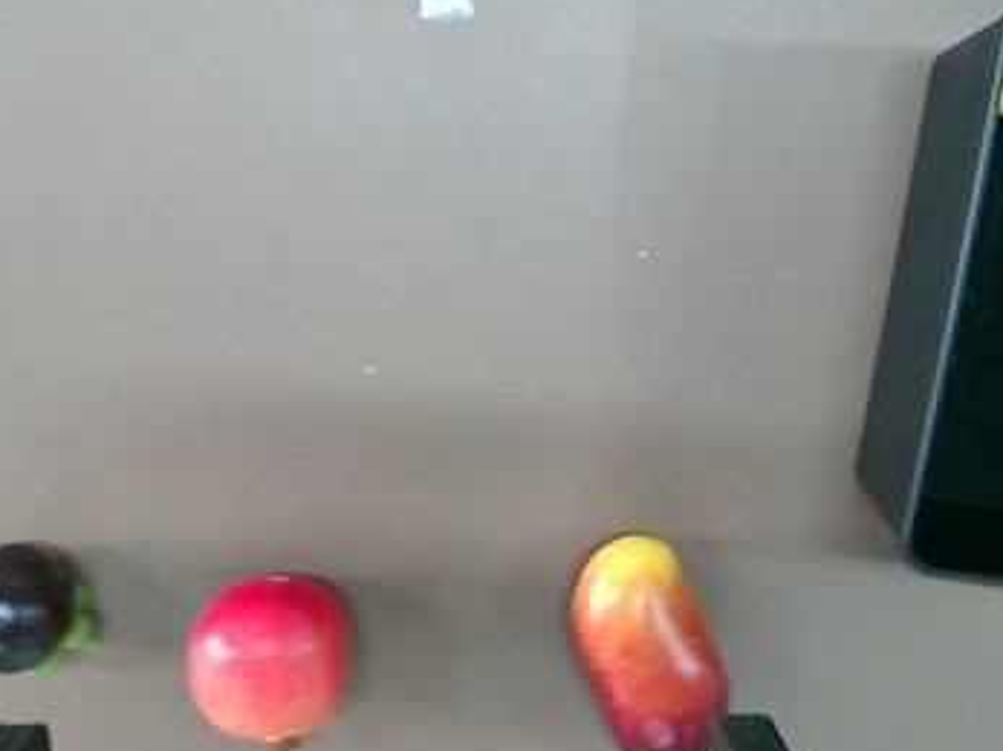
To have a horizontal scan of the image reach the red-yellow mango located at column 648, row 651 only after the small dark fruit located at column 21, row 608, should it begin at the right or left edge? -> Left
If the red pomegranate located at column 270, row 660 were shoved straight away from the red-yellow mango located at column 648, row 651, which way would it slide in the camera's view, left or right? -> Left
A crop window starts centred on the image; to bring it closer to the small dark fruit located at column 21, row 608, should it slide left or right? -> Left
